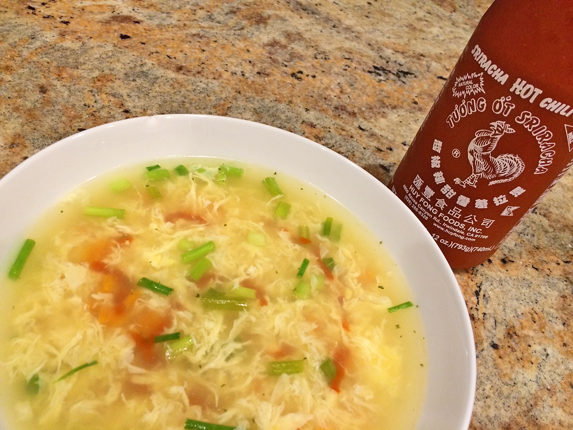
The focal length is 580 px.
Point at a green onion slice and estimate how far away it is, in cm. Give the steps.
Position in the image: (222, 302)
Edge pixels: (203, 298), (248, 306)
Size in the image = sqrt((248 - 203)**2 + (306 - 298)**2) = 46 px
True size ~ 2.1 cm
Distance = focal length * true size / size in the image = 580 * 2.1 / 46 = 26.5 cm
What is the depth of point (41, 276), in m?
0.262
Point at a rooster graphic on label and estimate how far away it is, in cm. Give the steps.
Position in the image: (490, 162)
Edge pixels: (474, 187), (501, 121)
Size in the image = sqrt((501 - 474)**2 + (187 - 121)**2) = 71 px
True size ~ 3.1 cm
Distance = focal length * true size / size in the image = 580 * 3.1 / 71 = 25.3 cm
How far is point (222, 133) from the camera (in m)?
0.322
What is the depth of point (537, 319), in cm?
30.8
